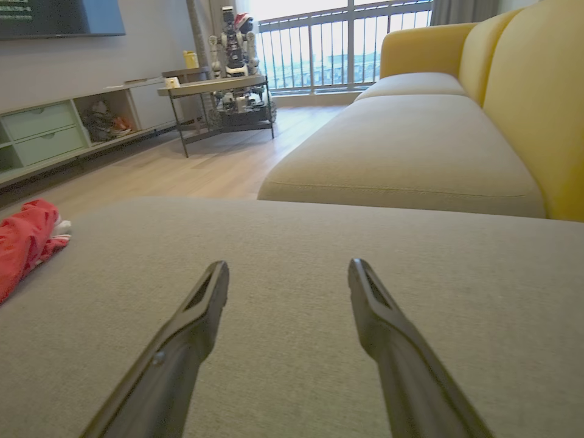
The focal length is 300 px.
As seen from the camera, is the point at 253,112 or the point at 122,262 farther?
the point at 253,112

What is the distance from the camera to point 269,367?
201 mm

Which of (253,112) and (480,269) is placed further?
(253,112)

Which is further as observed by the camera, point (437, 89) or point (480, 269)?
point (437, 89)

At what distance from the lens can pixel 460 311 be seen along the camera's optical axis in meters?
0.228

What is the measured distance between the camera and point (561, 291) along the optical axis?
23.9 centimetres

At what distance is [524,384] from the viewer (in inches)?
6.96

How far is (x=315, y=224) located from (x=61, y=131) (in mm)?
2039

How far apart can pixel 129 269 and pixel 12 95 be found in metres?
2.156

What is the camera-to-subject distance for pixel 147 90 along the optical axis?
2171 millimetres

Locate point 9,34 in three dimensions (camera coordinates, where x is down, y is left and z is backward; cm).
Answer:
(-104.8, 160.5, -157.7)

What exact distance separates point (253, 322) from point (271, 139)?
199.2 cm

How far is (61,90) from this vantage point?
1.905m

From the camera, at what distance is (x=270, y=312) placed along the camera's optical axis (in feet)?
0.799

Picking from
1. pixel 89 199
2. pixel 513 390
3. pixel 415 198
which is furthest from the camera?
pixel 89 199

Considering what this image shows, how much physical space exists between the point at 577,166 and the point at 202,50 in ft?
10.054

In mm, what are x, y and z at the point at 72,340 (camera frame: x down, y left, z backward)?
(101, 183, -241)

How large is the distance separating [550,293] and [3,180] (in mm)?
2136

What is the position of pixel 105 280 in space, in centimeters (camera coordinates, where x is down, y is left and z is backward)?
(6.5, 19.6, -31.0)

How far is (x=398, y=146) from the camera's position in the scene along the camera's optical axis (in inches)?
26.18

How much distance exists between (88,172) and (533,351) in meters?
2.297

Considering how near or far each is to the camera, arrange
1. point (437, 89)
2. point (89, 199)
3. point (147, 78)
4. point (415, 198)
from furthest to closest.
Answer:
point (147, 78), point (89, 199), point (437, 89), point (415, 198)

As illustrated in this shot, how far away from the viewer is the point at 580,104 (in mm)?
456
